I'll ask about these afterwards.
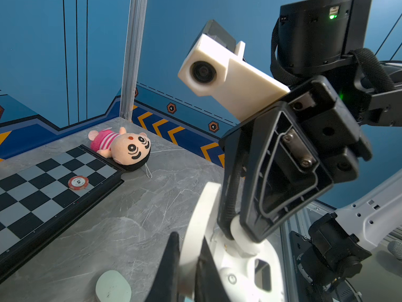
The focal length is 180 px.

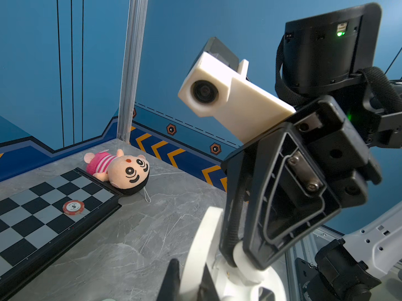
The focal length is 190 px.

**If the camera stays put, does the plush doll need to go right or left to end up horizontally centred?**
right

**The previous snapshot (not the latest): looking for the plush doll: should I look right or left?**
left

